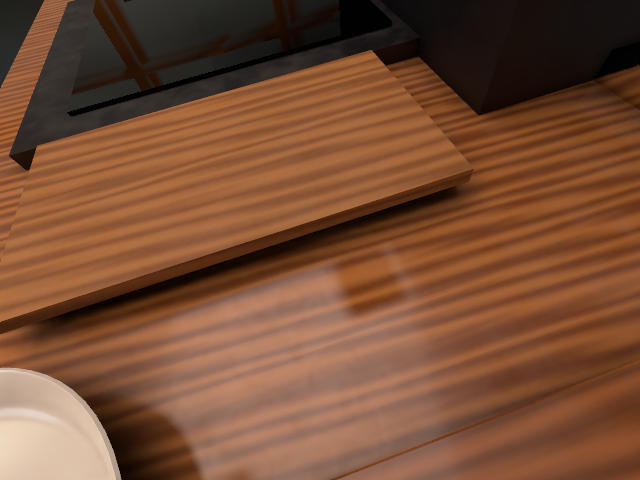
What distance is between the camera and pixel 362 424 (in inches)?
8.41

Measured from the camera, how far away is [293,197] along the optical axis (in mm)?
281

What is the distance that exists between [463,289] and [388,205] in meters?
0.093

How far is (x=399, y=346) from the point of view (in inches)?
9.38

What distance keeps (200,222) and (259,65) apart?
0.278 meters

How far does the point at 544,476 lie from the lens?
166 millimetres

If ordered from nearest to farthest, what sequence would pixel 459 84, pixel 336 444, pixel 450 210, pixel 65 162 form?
1. pixel 336 444
2. pixel 450 210
3. pixel 65 162
4. pixel 459 84

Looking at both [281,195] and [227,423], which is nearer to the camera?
[227,423]

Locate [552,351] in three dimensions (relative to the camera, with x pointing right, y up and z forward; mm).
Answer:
(165, -79, 224)

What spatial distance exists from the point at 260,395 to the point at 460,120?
1.158 feet

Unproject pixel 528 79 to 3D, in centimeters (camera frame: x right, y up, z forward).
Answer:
(22.8, 17.6, 34.7)

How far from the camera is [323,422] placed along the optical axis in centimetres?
21.7

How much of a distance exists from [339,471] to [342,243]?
0.171 m

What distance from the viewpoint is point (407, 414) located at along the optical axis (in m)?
0.214

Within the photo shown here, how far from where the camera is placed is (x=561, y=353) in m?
0.223

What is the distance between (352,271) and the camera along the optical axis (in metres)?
0.277

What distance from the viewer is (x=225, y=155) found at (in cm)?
32.3

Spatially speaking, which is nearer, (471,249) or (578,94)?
(471,249)

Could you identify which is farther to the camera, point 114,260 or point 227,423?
point 114,260

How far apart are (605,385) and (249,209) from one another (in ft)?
0.891

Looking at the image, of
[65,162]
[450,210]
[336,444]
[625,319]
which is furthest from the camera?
[65,162]

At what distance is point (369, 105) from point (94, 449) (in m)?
0.370

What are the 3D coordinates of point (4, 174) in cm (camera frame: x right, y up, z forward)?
(-41.1, 8.5, 41.2)
